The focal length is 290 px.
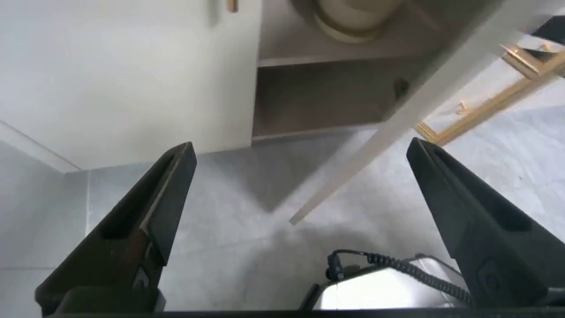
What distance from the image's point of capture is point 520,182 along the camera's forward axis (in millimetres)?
954

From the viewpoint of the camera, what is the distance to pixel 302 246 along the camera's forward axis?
2.485 ft

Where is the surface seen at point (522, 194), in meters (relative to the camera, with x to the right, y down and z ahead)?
(0.788, 0.116, 0.935)

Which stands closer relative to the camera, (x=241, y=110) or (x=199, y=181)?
(x=241, y=110)

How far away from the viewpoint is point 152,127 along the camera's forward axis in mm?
529

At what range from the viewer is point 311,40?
1.576 feet

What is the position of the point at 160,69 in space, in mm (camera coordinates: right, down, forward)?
(-167, -124, 395)

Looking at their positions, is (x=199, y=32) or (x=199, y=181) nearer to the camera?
(x=199, y=32)

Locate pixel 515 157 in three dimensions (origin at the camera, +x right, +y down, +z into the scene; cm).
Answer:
(80.4, -0.6, 98.3)

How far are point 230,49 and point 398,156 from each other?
2.216 feet

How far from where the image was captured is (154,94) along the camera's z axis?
0.44 meters

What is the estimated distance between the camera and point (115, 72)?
0.38 m

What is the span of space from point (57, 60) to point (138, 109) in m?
0.14

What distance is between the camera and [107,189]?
2.375ft

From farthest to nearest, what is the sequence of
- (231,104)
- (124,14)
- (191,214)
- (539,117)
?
(539,117) → (191,214) → (231,104) → (124,14)

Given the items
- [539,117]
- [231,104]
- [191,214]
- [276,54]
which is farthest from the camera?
[539,117]

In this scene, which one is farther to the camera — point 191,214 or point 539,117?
point 539,117

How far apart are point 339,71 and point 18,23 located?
0.69 meters

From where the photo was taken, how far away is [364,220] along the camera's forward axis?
2.639 ft

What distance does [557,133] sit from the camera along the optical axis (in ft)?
3.45

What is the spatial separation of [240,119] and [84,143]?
289 millimetres

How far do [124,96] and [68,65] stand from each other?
87 mm

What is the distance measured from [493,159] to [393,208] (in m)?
0.44
